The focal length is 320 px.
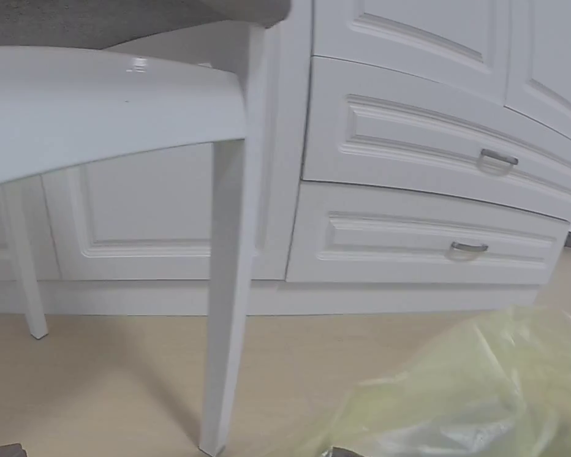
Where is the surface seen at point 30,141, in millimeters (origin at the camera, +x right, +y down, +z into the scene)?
(-66, -28, 68)

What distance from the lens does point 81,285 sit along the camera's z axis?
0.472 m

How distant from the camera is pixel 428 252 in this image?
2.142 feet

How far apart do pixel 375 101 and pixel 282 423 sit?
48.2 cm

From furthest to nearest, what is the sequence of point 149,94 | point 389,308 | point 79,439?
1. point 389,308
2. point 79,439
3. point 149,94

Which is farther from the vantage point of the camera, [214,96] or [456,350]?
[456,350]

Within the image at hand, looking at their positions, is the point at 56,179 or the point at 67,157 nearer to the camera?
the point at 67,157

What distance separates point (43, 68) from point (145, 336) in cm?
50.4

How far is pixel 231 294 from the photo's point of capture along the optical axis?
234mm

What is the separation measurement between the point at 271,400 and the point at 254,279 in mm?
215

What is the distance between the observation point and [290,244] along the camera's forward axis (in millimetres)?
559

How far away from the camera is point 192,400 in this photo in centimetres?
38.1

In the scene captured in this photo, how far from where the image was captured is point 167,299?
53.4 centimetres

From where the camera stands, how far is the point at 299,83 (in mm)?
464

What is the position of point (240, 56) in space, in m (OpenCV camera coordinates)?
(-0.020, -0.101, 0.182)

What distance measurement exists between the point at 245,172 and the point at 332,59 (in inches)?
13.81

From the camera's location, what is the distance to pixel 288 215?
535 millimetres

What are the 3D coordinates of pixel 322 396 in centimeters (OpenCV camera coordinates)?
(6.7, 24.0, 44.2)

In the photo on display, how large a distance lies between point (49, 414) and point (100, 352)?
0.140m

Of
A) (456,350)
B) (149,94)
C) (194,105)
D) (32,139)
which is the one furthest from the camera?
(456,350)

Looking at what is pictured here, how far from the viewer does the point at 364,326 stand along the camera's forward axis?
25.03 inches

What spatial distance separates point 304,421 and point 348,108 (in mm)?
450

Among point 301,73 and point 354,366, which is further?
point 354,366
